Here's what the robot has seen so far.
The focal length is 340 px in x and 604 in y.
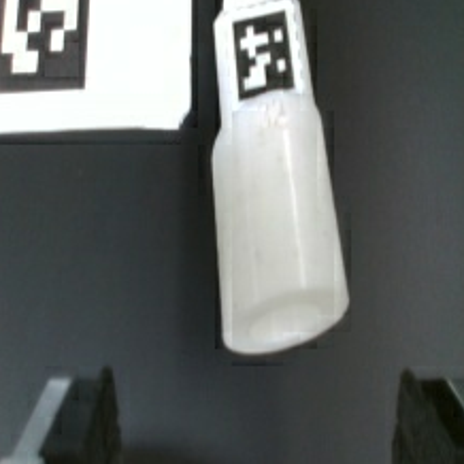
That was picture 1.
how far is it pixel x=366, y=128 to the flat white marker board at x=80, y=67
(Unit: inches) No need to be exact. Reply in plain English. Approximately 5 inches.
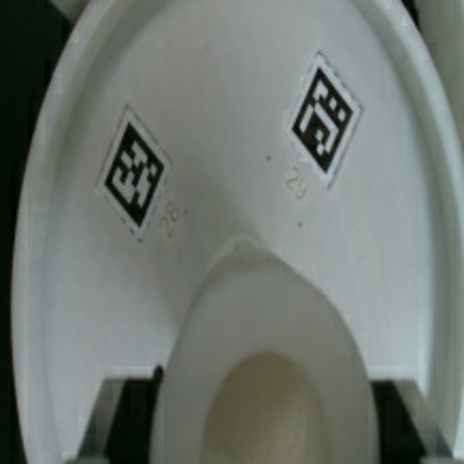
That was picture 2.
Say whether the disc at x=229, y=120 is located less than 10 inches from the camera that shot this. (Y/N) Y.
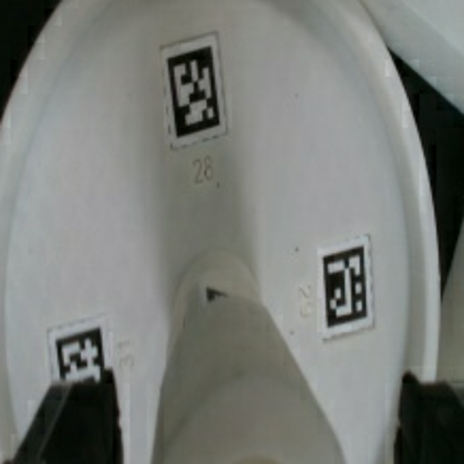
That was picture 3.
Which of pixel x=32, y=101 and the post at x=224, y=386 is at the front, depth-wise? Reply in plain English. The closer one is the post at x=224, y=386.
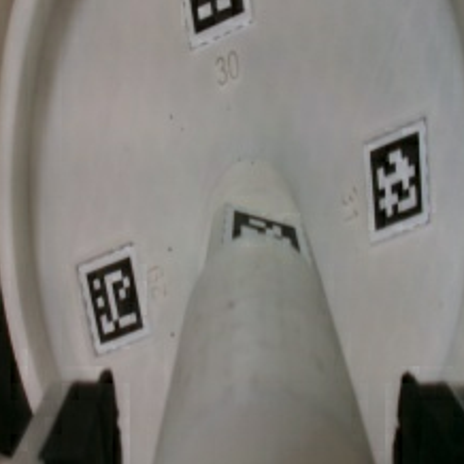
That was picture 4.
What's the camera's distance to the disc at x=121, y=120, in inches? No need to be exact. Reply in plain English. Its depth is about 5 inches.
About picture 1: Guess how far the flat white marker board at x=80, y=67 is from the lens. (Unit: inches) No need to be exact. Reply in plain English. Roughly 6 inches from the viewpoint.
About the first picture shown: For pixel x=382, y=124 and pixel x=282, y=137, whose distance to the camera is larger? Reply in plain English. Pixel x=382, y=124 lies farther out.
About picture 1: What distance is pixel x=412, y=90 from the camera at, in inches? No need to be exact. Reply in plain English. Pixel x=412, y=90 sits about 6 inches away.
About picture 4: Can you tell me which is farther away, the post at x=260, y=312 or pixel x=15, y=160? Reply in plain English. Farther: pixel x=15, y=160
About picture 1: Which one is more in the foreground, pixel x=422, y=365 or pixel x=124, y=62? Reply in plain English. Pixel x=422, y=365 sits closer.
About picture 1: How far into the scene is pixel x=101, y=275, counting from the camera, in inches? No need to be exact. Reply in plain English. Estimated at 6 inches.
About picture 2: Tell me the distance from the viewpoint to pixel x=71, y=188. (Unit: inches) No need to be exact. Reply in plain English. Estimated at 6 inches.
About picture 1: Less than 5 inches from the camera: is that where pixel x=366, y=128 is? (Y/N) N.
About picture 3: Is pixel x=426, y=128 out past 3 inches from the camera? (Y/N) Y.
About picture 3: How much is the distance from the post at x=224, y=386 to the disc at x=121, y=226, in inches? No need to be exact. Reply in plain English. It comes to 4 inches.
